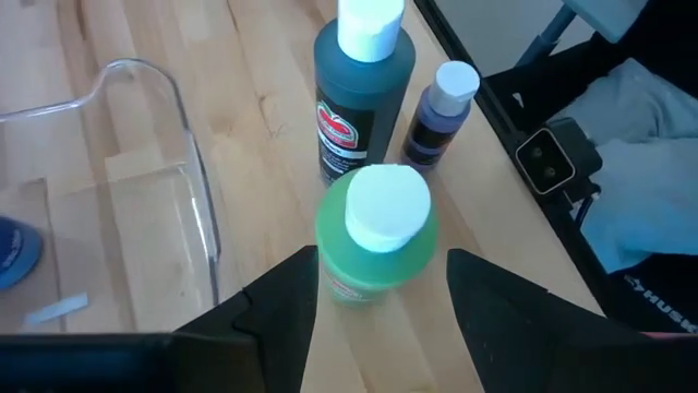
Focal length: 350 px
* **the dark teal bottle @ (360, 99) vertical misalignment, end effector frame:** up 43 mm
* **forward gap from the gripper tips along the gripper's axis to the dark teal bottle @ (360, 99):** 77 mm
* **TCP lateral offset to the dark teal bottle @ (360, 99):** left 6 mm
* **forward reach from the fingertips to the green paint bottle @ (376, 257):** 18 mm
